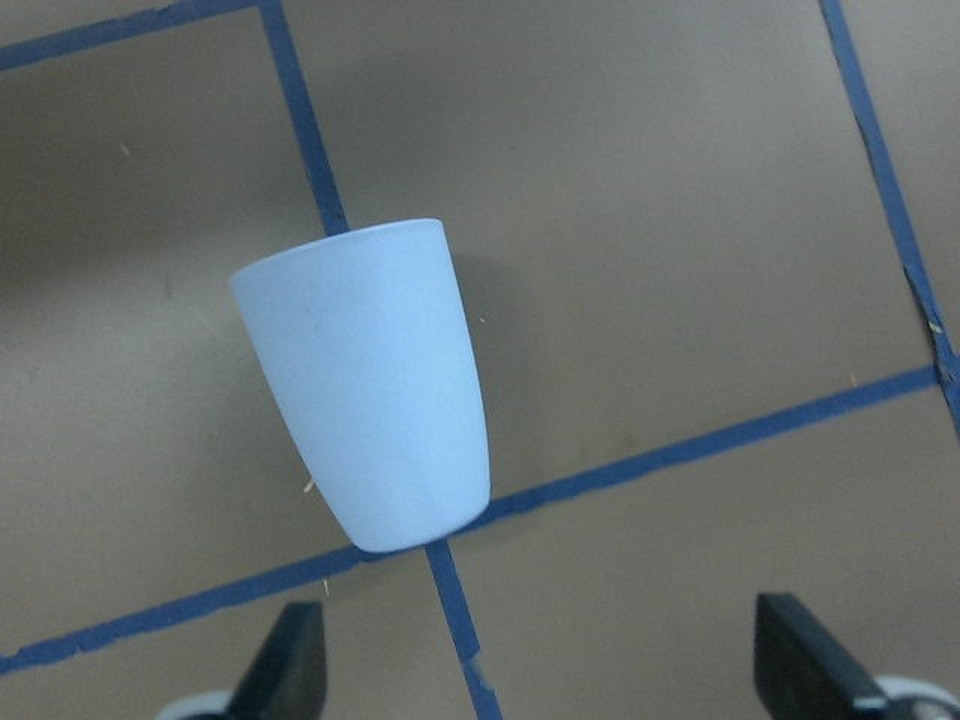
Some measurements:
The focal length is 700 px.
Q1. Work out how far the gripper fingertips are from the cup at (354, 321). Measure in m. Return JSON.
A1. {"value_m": 0.107}

